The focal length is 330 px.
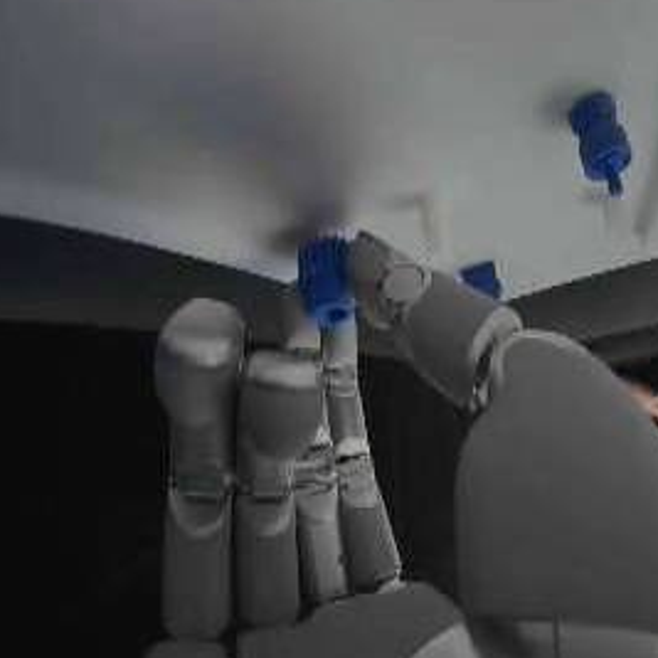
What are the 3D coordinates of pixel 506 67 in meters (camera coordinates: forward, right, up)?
(0.063, 0.038, 0.051)

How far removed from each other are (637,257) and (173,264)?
25.8cm

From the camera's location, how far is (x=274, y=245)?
5.16 inches

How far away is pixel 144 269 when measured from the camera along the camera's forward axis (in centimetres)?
13.5

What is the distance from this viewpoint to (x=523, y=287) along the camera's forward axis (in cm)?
20.5

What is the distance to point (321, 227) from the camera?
0.408 feet

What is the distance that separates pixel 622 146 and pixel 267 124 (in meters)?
0.089

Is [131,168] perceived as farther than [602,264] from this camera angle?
No

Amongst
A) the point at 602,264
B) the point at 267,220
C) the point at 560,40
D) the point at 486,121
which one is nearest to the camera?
the point at 560,40

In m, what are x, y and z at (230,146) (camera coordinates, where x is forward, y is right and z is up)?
(0.083, -0.027, 0.038)

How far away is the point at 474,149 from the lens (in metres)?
0.090

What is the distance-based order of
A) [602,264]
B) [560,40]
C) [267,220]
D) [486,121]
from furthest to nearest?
[602,264] → [267,220] → [486,121] → [560,40]

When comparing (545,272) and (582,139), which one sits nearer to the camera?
(582,139)

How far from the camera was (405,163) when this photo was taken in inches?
3.79

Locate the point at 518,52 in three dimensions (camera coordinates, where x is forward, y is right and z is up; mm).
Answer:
(59, 39, 52)

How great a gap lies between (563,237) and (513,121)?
0.090 meters

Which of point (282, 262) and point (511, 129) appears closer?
point (511, 129)

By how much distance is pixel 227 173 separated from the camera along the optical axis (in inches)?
3.63

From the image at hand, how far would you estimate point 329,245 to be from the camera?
114 millimetres

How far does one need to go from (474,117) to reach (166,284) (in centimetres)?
13.8

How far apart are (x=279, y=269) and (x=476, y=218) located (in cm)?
8.6

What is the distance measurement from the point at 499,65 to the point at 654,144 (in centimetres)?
6.7

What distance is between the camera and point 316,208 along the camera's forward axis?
114 mm
